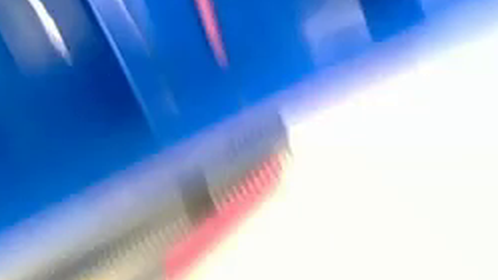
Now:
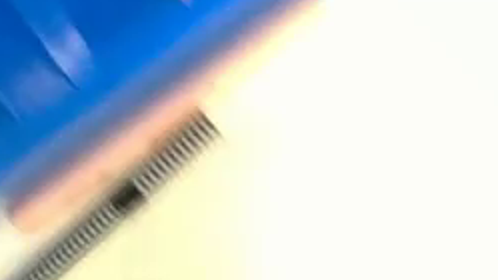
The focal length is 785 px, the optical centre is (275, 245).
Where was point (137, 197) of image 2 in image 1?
[209, 209]
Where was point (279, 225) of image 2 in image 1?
[333, 252]
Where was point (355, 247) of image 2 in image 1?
out of view
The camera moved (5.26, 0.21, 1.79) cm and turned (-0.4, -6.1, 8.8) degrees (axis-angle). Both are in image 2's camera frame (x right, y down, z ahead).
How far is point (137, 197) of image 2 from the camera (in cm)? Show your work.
Match in image 1: (209, 209)
Lens distortion: small
With the camera's turn undone = (209, 209) rotated by (0.4, 6.1, -8.8) degrees = (287, 208)
Shift in x = 287 - 137 = 150 px
Pixels from centre = 287 - 275 = 12 px
Depth = (focal length × move right - pixels from centre × move ahead) / shift = (785 × 5.26 - 12 × 1.79) / 150 = (4129.1 - 21.48) / 150 = 4107.62 / 150 = 27.4 cm
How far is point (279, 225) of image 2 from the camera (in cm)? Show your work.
Match in image 1: (333, 252)
Lens distortion: small
With the camera's turn undone = (333, 252) rotated by (0.4, 6.1, -8.8) degrees = (418, 231)
Shift in x = 418 - 279 = 139 px
Pixels from centre = 418 - 275 = 143 px
Depth = (focal length × move right - pixels from centre × move ahead) / shift = (785 × 5.26 - 143 × 1.79) / 139 = (4129.1 - 255.97) / 139 = 3873.13 / 139 = 27.9 cm
